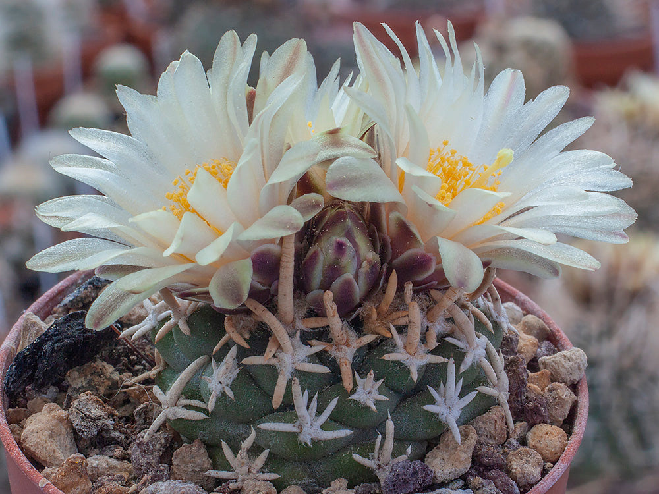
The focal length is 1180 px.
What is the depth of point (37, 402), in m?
0.12
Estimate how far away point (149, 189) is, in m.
0.12
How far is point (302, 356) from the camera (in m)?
0.11
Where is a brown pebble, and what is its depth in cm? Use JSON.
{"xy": [49, 436], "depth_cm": 11.8}
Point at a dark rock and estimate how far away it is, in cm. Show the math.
Position in the image: (55, 354)
Endpoints: (4, 387), (109, 328)
Size in pixels = √((109 − 4)² + (387 − 328)²) = 120 px
Actual size ≈ 1.3 cm
Distance from the camera = focal length × actual size / size in pixels = 1180 × 1.3 / 120 = 12.8 cm
